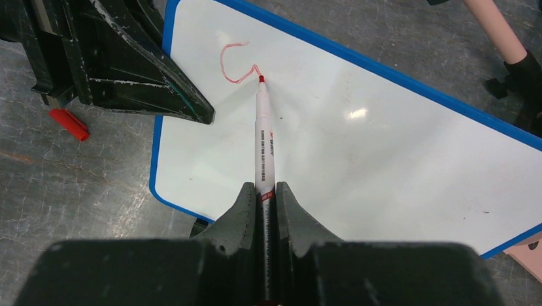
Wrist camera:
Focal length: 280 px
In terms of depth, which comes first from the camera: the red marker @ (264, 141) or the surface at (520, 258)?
The closer one is the red marker @ (264, 141).
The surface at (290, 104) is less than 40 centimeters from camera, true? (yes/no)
yes
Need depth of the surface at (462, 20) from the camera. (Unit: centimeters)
It's roughly 36.7 centimeters from the lens.
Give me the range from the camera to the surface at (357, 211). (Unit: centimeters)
24.2 centimeters from the camera.
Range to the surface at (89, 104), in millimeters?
That's 189 millimeters.
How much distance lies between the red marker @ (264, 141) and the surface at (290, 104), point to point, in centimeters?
Around 5.3 centimeters, point to point.
